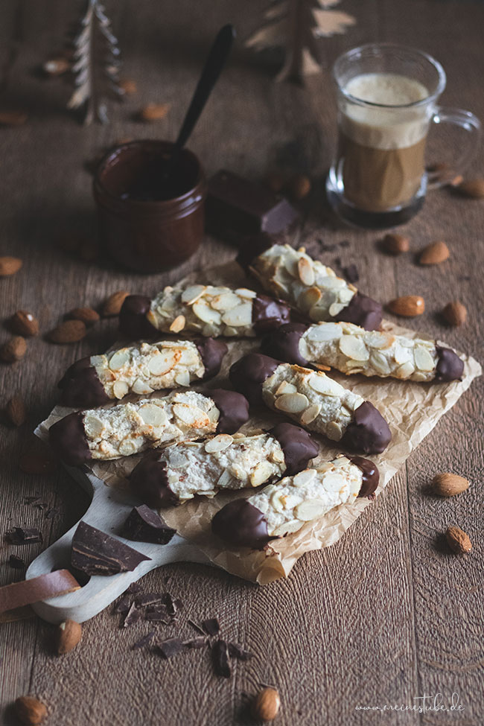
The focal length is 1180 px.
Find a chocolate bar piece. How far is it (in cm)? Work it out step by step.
Position in the image: (244, 208)
Opposite edges: (207, 199), (294, 220)
Span in the image = √((294 - 207)² + (220 - 199)²) = 89 px
Physical span ≈ 5.2 cm
Distance from the camera = focal length · physical span / span in the image = 1180 · 5.2 / 89 = 68.9 cm
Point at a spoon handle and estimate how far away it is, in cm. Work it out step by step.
Position in the image: (206, 81)
Opposite edges: (178, 148), (230, 24)
Span in the image = √((230 - 178)² + (148 - 24)²) = 134 px
Physical span ≈ 7.4 cm
Distance from the camera = focal length · physical span / span in the image = 1180 · 7.4 / 134 = 65.2 cm
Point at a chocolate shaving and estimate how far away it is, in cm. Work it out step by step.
Position in the image: (102, 552)
Opposite edges: (72, 543), (150, 558)
Span in the image = √((150 - 72)² + (558 - 543)²) = 79 px
Physical span ≈ 3.5 cm
Distance from the camera = focal length · physical span / span in the image = 1180 · 3.5 / 79 = 52.3 cm
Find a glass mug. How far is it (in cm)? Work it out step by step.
Position in the image: (387, 132)
Opposite edges: (372, 226), (402, 46)
Span in the image = √((402 - 372)² + (226 - 46)²) = 182 px
Physical span ≈ 10.5 cm
Distance from the camera = focal length · physical span / span in the image = 1180 · 10.5 / 182 = 68.1 cm
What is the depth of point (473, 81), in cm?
80.1
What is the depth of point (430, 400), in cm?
59.5
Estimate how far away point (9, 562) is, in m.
0.55
